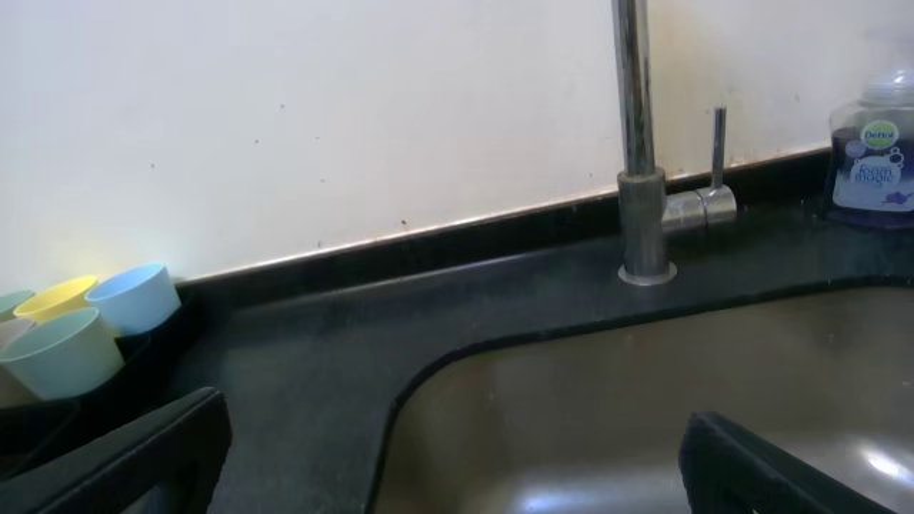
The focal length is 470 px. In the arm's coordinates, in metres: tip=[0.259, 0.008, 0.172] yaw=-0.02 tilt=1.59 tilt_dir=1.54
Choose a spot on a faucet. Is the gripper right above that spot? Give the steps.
Faucet: pixel (654, 214)
Going straight down, the gripper lands: below the picture
Offset right in the picture: about 0.132 m
Offset up in the picture: about 0.285 m
Picture right, in the arm's axes = (cos(yaw), sin(yaw)) = (cos(-0.02), sin(-0.02)) = (1.000, -0.020)
Picture up, in the arm's axes = (-sin(yaw), cos(yaw)) = (0.020, 1.000)
Move = offset right * picture right + offset up * picture up = 0.132 * (1.000, -0.020) + 0.285 * (0.020, 1.000) = (0.138, 0.282) m
Target = tip + move = (0.259, 0.008) + (0.138, 0.282) = (0.397, 0.290) m
Length of the move = sqrt(0.138^2 + 0.282^2) = 0.314 m
Lined up (within 0.02 m)? 0.314 >= 0.02, so no
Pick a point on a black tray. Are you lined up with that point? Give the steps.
Black tray: pixel (52, 419)
Going straight down, the gripper lands: below the picture
Offset right in the picture: about -0.377 m
Offset up in the picture: about 0.199 m
Picture right, in the arm's axes = (cos(yaw), sin(yaw)) = (cos(-0.02), sin(-0.02)) = (1.000, -0.020)
Picture up, in the arm's axes = (-sin(yaw), cos(yaw)) = (0.020, 1.000)
Move = offset right * picture right + offset up * picture up = -0.377 * (1.000, -0.020) + 0.199 * (0.020, 1.000) = (-0.373, 0.207) m
Target = tip + move = (0.259, 0.008) + (-0.373, 0.207) = (-0.114, 0.215) m
Length of the move = sqrt((-0.373)^2 + 0.207^2) = 0.427 m
Lined up (within 0.02 m)? 0.427 >= 0.02, so no
